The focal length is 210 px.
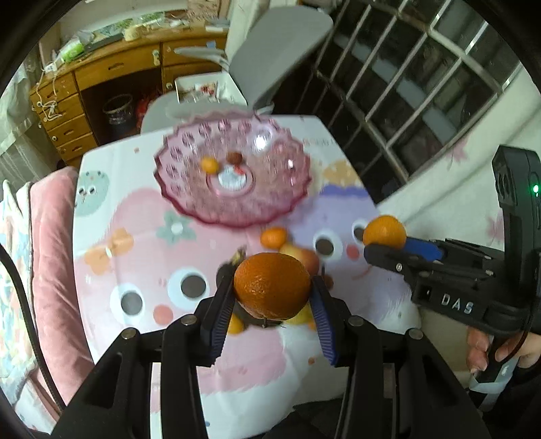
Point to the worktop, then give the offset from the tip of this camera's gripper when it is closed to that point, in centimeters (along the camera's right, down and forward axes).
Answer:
(135, 216), offset (-24.5, -5.8, 19.3)

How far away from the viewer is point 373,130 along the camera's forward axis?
0.524 meters

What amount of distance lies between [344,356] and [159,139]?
509 millimetres

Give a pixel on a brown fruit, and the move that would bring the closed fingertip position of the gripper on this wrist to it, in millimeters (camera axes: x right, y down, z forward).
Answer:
(234, 158), offset (-70, -177, 264)

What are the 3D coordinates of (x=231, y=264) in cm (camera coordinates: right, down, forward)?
(-6.0, 5.6, 32.3)

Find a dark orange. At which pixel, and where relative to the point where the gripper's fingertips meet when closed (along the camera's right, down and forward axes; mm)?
(272,285), offset (2, -6, -29)

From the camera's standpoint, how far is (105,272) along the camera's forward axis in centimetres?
27.2

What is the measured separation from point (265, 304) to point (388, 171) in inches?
23.13

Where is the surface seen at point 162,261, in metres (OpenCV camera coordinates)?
(-0.177, 0.054, 0.309)

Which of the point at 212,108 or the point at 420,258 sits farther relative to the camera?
the point at 212,108

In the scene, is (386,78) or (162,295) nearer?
(162,295)

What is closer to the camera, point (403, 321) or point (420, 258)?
point (420, 258)

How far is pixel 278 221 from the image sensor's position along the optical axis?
390 millimetres

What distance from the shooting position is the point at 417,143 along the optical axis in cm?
41.5

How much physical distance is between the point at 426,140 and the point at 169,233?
0.625 m

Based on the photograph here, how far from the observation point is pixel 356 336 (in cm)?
6.6

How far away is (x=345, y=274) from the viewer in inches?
14.98

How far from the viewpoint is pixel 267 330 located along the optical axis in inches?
12.12

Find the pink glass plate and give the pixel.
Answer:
[189,199]

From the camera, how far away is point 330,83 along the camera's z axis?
610 millimetres

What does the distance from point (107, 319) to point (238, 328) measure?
0.227 meters
